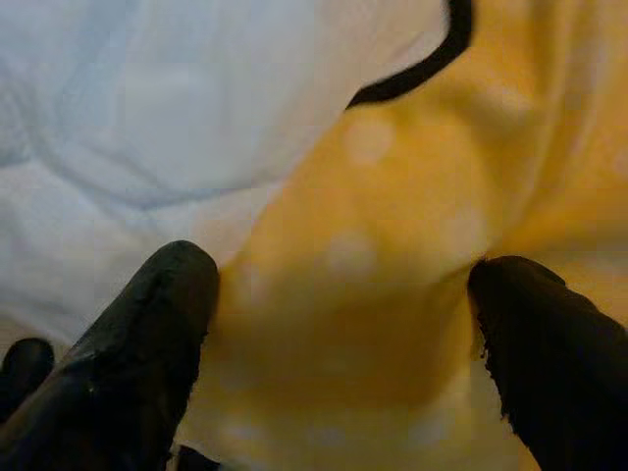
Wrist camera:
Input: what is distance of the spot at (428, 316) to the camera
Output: 9.9 centimeters
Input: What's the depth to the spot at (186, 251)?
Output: 9.1 centimeters
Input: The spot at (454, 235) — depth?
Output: 9.3 centimeters
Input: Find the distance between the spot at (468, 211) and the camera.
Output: 9.2 centimeters
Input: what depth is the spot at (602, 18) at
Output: 8.0 centimeters
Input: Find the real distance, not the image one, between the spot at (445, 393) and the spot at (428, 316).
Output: 2.3 centimeters
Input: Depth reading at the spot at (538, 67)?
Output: 8.4 centimeters
